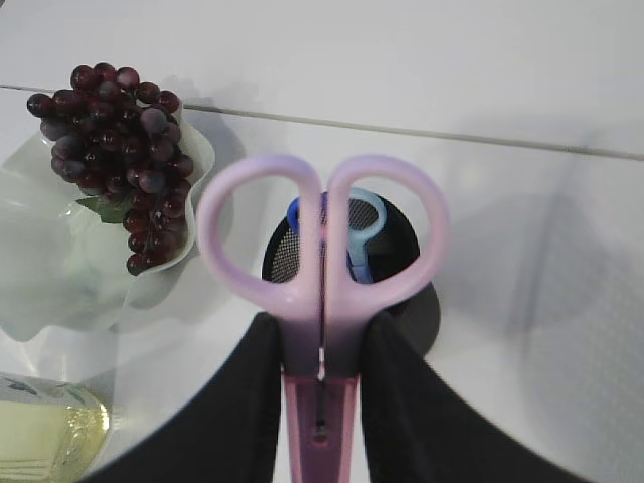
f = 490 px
What's the camera's distance to point (616, 432)? No need to be exact.
27 centimeters.

What's the camera's distance to point (441, 323)? No need to be exact.
32 centimeters.

What's the camera's distance to point (198, 101)? No need to be exact.
48 centimeters.

What's the camera's distance to point (513, 321)? No need to be exact.
31 centimeters.

What's the camera's distance to point (408, 327)? No need to be exact.
26 centimeters.

